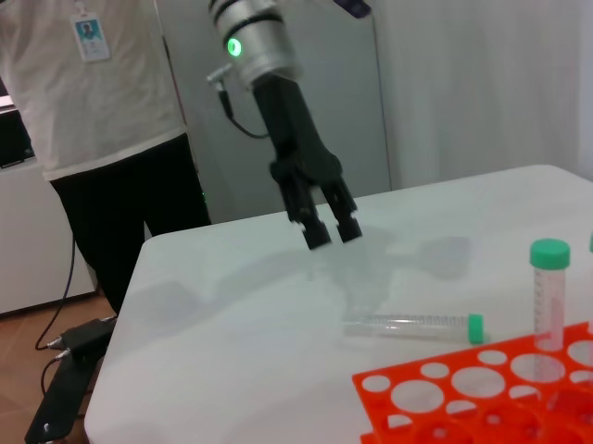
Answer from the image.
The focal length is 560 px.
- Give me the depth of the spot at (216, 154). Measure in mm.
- 2080 millimeters.
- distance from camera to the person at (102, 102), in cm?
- Depth: 121.0 centimeters.
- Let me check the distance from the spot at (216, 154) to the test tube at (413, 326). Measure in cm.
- About 167.1 centimeters.
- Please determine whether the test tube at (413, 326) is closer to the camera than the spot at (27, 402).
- yes
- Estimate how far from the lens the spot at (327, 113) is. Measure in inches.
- 79.0 inches or so.
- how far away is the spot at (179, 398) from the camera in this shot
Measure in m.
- 0.444 meters, roughly.
